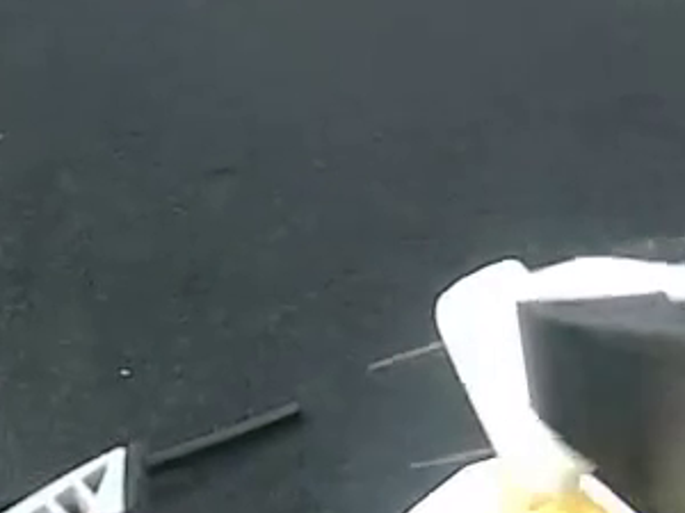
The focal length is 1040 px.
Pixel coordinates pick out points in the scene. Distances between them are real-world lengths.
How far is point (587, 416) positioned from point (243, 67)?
0.228 meters

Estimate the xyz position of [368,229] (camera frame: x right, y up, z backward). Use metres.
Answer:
(0.007, 0.007, -0.273)

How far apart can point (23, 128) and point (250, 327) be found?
9.5 cm

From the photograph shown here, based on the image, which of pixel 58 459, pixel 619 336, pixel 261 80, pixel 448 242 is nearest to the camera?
pixel 619 336

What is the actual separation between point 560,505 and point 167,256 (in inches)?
6.39

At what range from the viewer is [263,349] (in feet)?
0.798

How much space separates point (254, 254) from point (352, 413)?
0.052m

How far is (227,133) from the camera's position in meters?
0.293

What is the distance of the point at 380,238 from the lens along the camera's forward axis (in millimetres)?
272

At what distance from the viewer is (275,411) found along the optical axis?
0.759 feet

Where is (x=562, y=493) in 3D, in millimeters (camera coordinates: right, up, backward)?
(23, -26, -116)

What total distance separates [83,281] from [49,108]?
6.8 cm

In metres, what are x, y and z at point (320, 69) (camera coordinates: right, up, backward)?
(-0.007, 0.056, -0.317)

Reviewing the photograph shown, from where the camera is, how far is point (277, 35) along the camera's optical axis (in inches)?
12.86

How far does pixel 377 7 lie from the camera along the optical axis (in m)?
0.341

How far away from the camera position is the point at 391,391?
239 mm

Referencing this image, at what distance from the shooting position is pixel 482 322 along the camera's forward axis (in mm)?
120

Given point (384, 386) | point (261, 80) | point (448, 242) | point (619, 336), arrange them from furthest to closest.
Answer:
point (261, 80)
point (448, 242)
point (384, 386)
point (619, 336)

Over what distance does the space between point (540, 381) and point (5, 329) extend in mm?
162

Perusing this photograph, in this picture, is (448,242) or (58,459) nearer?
(58,459)

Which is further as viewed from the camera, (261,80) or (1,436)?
(261,80)

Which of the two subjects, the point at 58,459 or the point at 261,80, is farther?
the point at 261,80

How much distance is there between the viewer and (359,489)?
22.1 centimetres
